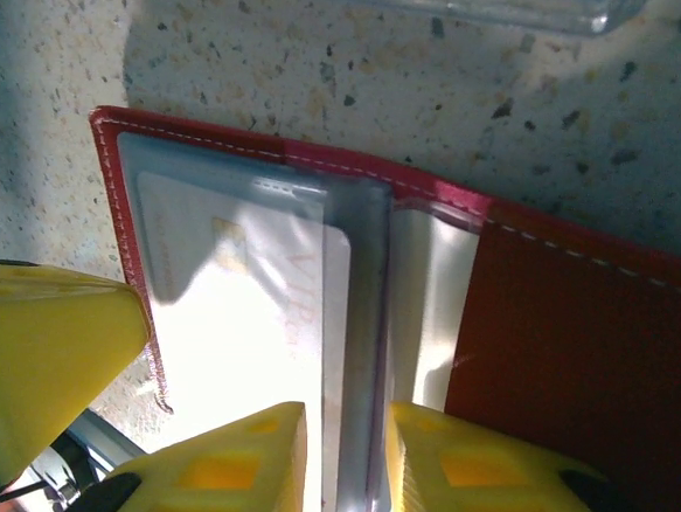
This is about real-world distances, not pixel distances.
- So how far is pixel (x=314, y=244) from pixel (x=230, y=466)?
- approx 3.8 cm
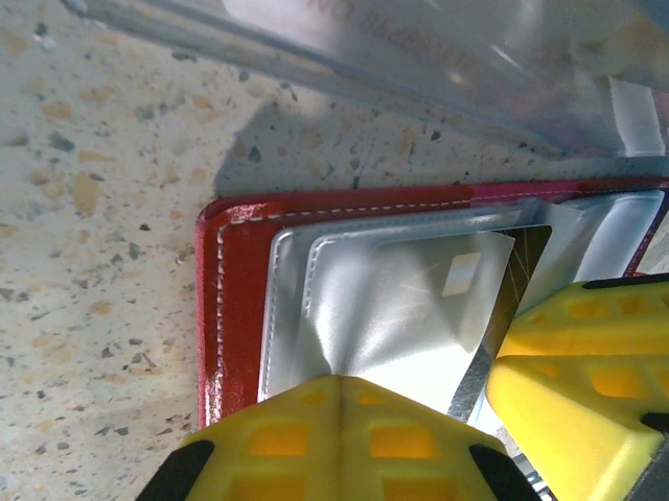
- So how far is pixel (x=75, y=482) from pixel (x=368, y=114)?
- approx 9.2 cm
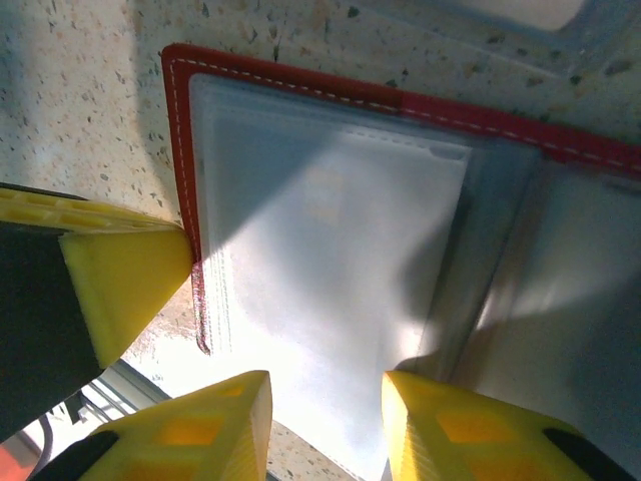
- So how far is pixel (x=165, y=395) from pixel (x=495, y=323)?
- approx 17.5 cm
